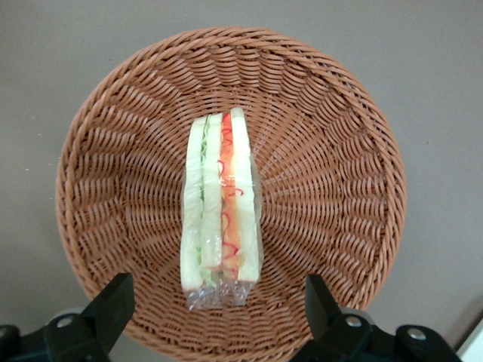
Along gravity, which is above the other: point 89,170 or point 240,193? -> point 240,193
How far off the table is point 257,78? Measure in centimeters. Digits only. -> 2.3
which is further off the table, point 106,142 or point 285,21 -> point 106,142
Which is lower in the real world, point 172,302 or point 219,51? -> point 172,302
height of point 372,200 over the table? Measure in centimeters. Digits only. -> 4.3
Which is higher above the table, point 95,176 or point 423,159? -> point 95,176
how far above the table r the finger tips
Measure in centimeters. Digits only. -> 13.9
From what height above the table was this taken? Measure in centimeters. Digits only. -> 29.3
